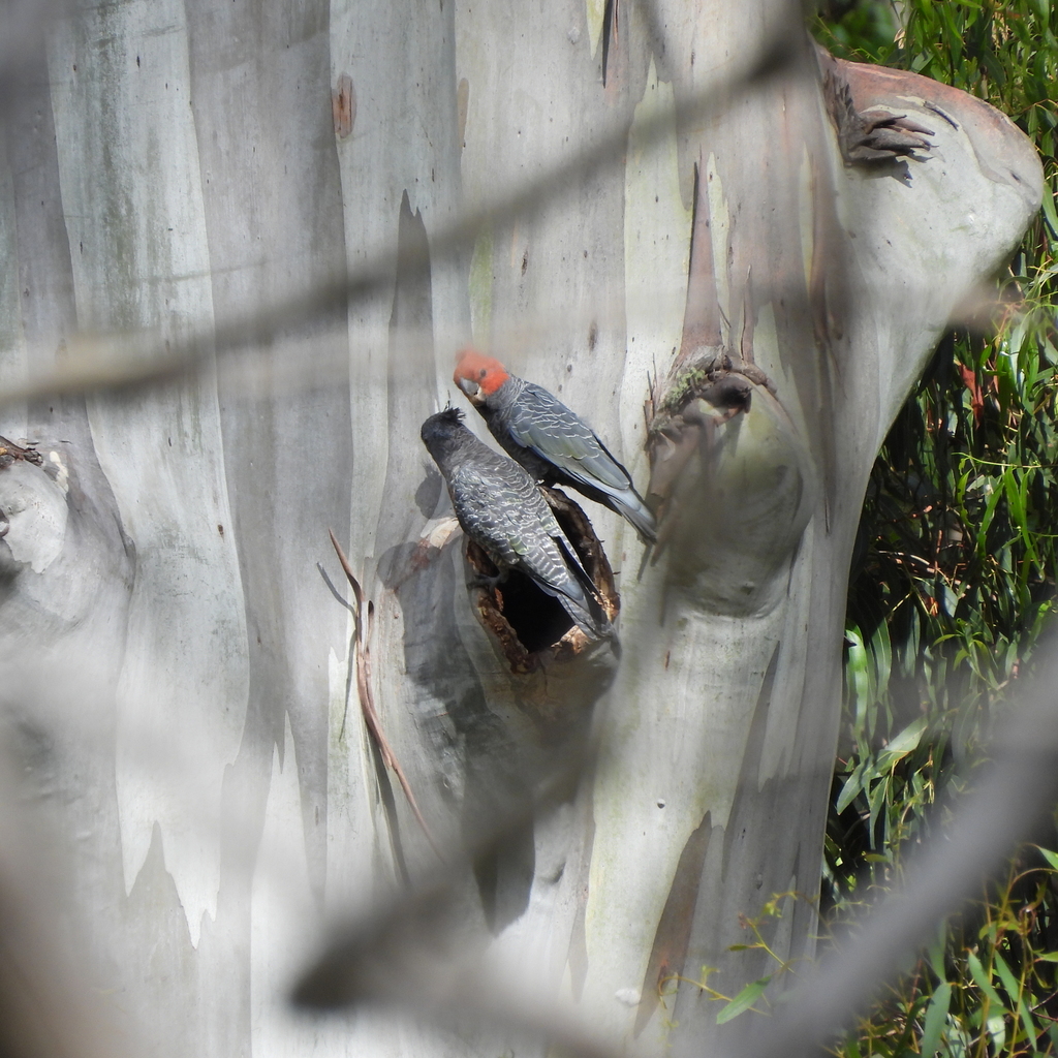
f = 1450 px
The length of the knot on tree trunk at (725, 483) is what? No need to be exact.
0.3 metres
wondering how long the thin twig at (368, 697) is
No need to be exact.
0.4 metres
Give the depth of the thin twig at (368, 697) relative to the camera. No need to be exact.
1.7 metres
